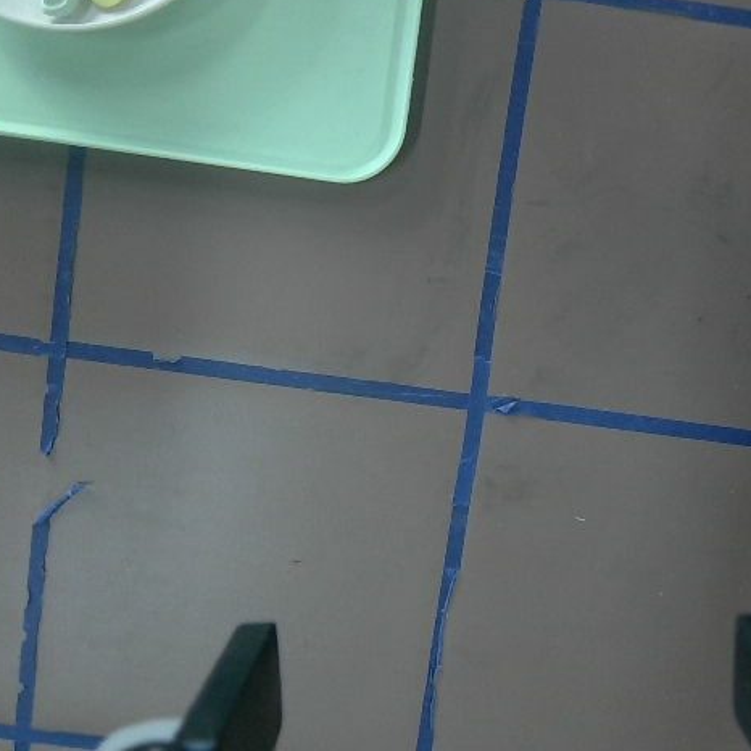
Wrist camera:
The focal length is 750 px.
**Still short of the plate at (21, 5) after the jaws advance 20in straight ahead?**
no

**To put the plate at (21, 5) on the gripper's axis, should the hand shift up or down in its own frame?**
up

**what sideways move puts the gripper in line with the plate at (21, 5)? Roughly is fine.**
left by 25cm

